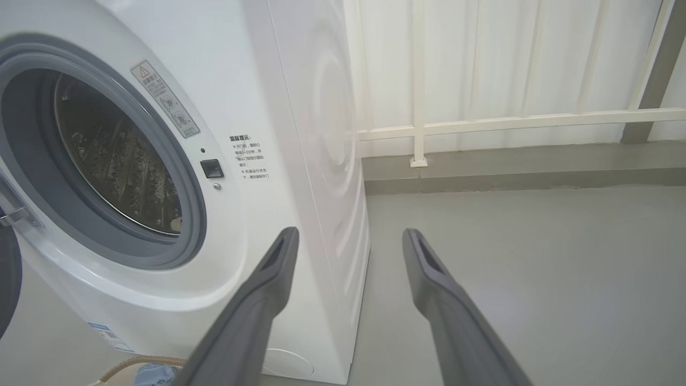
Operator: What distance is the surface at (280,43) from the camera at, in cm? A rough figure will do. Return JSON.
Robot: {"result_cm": 25}
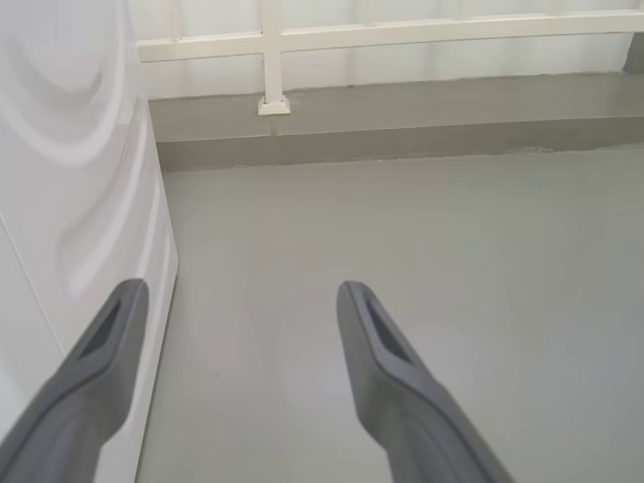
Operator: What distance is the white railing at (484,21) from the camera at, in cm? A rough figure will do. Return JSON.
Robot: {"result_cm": 108}
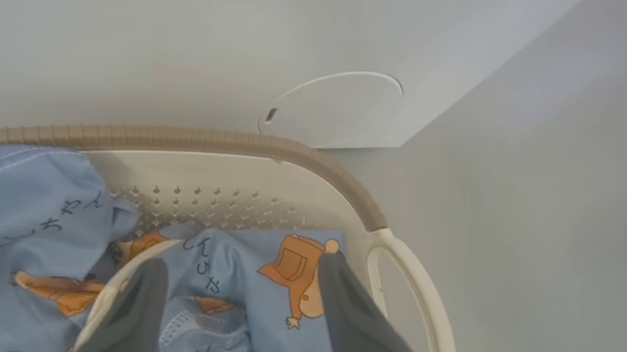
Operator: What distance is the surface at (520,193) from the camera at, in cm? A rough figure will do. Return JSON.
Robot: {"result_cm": 51}
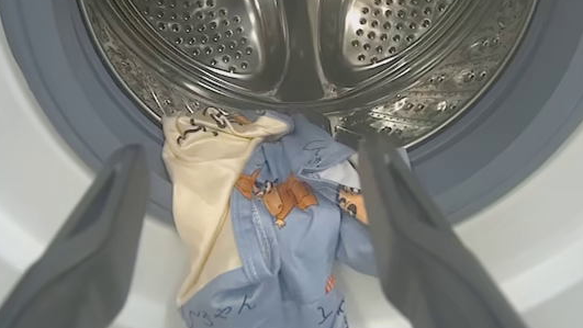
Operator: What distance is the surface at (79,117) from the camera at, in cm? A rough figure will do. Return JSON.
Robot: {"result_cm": 30}
